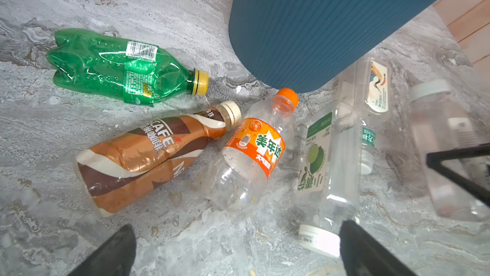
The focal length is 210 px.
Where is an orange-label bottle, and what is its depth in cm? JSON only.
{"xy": [257, 139], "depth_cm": 21.0}
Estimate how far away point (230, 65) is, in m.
0.31
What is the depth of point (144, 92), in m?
0.23
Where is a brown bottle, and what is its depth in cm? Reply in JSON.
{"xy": [127, 165], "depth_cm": 16.9}
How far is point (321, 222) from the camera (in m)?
0.21
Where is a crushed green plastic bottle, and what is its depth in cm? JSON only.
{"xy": [114, 67], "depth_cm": 22.2}
